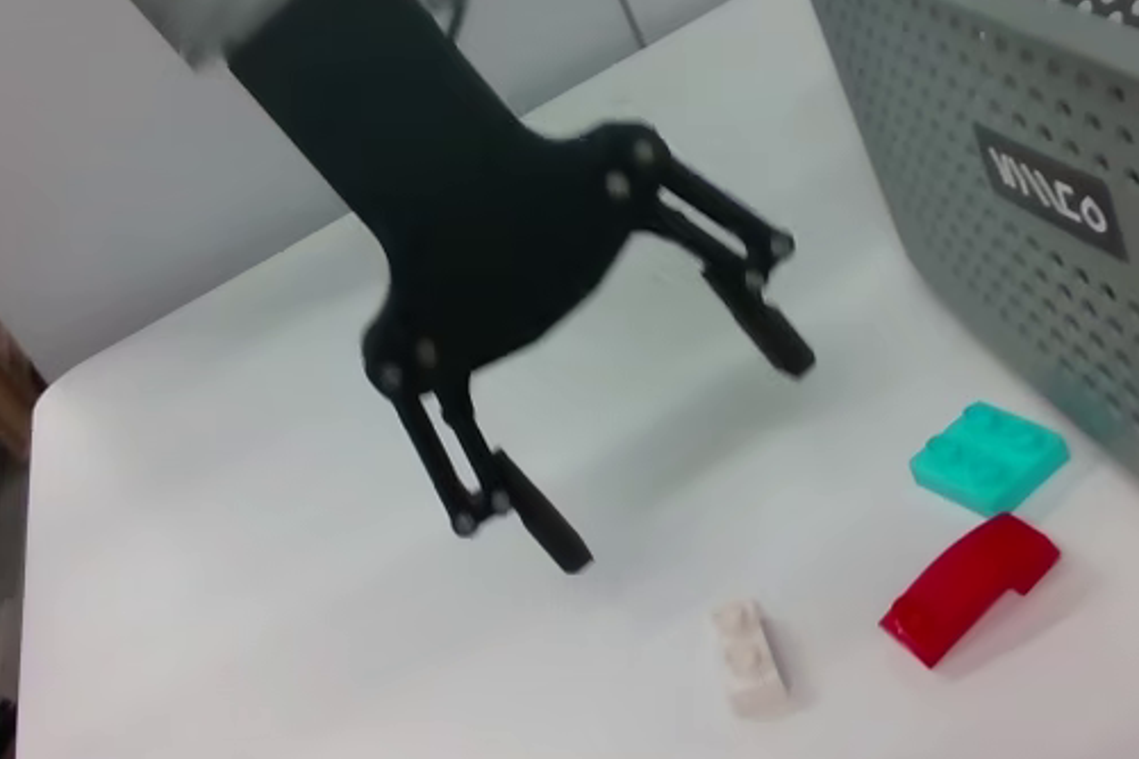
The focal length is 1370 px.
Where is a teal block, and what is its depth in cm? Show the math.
Position in the image: (994, 457)
Edges: (949, 498), (1028, 423)
Apparent size = √((1028 − 949)² + (498 − 423)²) = 109 px
Physical size ≈ 3.2 cm
Depth = focal length × physical size / apparent size = 1370 × 3.2 / 109 = 40.2 cm
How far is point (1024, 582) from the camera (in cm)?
36.0
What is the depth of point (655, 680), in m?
0.39
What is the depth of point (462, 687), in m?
0.42
